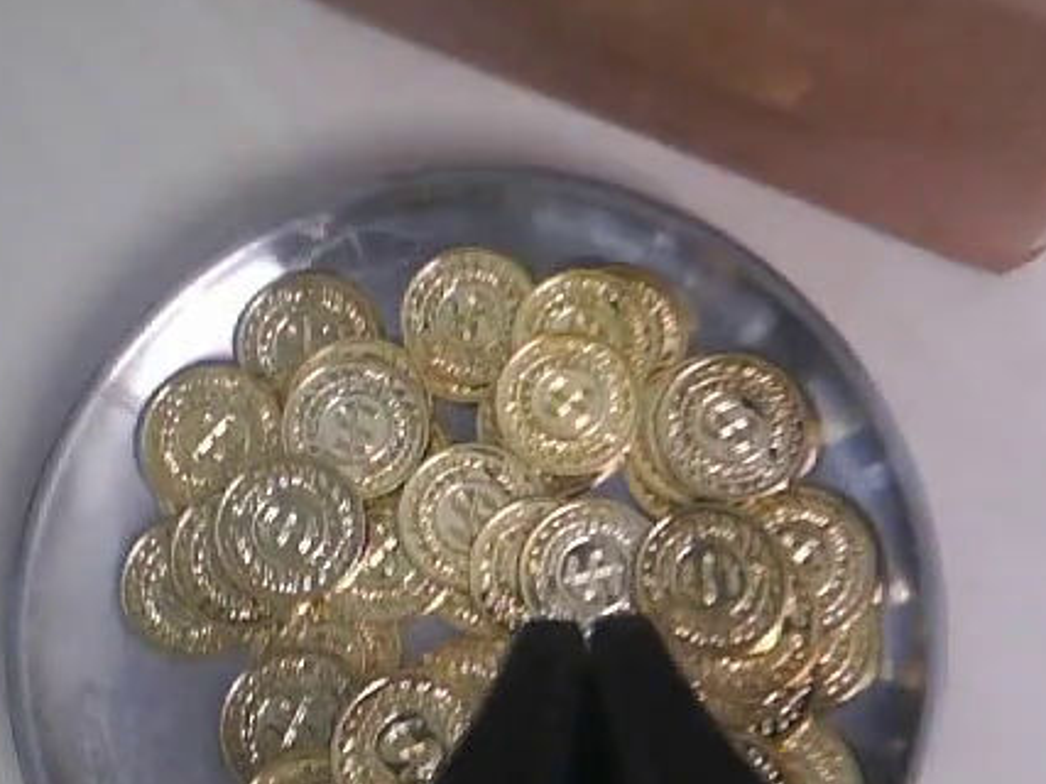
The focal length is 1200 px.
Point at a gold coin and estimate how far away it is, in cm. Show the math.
Location: (209, 420)
Endpoints: (145, 473), (258, 383)
Span in the image = √((258 - 145)² + (473 - 383)²) = 144 px
Real span ≈ 3.3 cm
Depth = focal length × real span / span in the image = 1200 × 3.3 / 144 = 27.5 cm
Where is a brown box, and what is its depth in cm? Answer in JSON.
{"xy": [932, 33], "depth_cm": 20.5}
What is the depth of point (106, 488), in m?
0.281
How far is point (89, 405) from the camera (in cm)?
28.0
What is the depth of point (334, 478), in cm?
27.7
